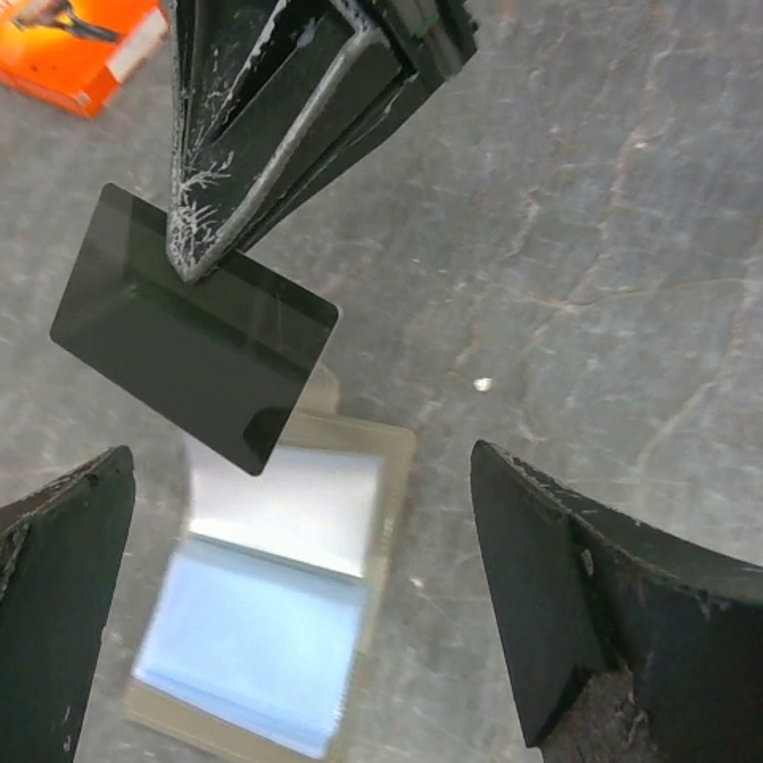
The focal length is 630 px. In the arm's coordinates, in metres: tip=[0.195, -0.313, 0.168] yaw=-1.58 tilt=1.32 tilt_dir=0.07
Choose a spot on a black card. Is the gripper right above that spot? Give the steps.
Black card: pixel (221, 350)
Spot straight below the gripper: (405, 564)
Offset right in the image ≈ -0.024 m
Offset up in the image ≈ 0.036 m
Image right, in the arm's axes = (cos(yaw), sin(yaw)) = (cos(-1.58), sin(-1.58)) = (-0.009, -1.000)
Image up, in the arm's axes = (-sin(yaw), cos(yaw)) = (1.000, -0.009)
Move = offset right × image right + offset up × image up = -0.024 × (-0.009, -1.000) + 0.036 × (1.000, -0.009) = (0.036, 0.024) m
Goal = tip + move = (0.195, -0.313) + (0.036, 0.024) = (0.231, -0.289) m
Length of the move = √(0.036² + 0.024²) = 0.043 m
Lined up (within 0.02 m)? 0.043 ≥ 0.02, so no
